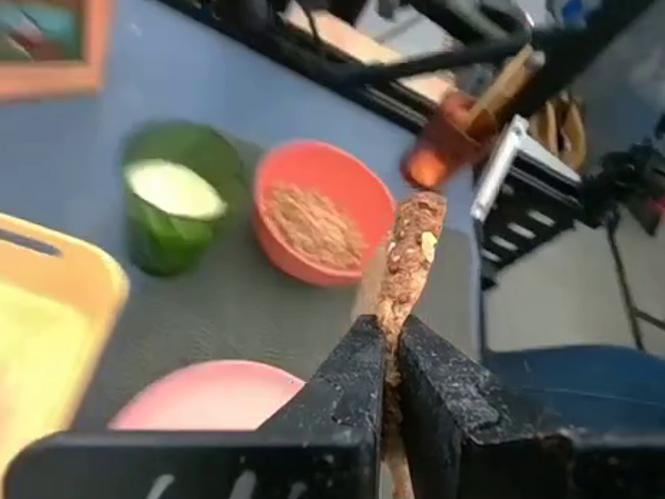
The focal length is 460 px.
Query: Tell me how far into the scene point (604, 246) sits, measured from the camera.
[A] 417.7 centimetres
[B] 232.5 centimetres
Result: [B] 232.5 centimetres
Query: what is distance of point (143, 278) to the camera
[A] 66.4 centimetres
[B] 111.1 centimetres
[C] 39.7 centimetres
Result: [C] 39.7 centimetres
Query: Which is the more faraway one, point (428, 461) or point (248, 332)?
[A] point (248, 332)
[B] point (428, 461)
Result: [A] point (248, 332)
Query: Depth-wise, which is further back, point (79, 212) or point (592, 52)?
[A] point (592, 52)
[B] point (79, 212)
Result: [A] point (592, 52)
